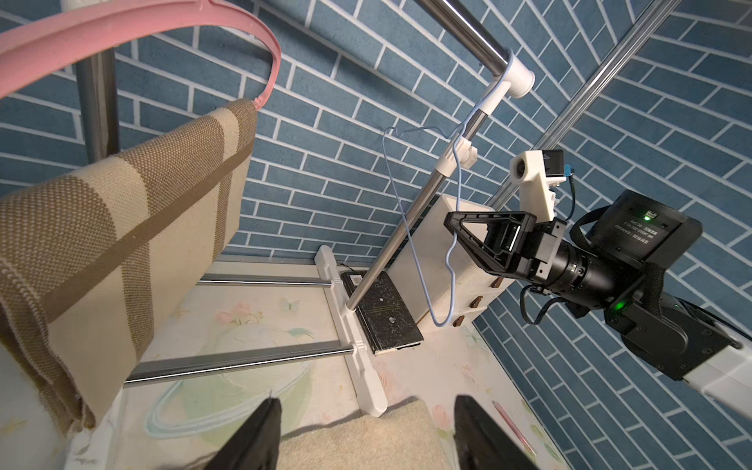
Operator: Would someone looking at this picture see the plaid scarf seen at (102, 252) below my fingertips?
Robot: No.
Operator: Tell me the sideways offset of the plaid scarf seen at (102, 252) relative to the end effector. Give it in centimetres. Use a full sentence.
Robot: Seen from the wrist camera, the plaid scarf seen at (102, 252) is offset from the fingertips by 18.1 cm to the left.
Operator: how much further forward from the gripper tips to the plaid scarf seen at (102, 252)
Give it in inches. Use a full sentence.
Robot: The approach depth from the fingertips to the plaid scarf seen at (102, 252) is about 3.9 in.
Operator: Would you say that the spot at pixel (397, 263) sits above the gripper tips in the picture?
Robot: Yes.
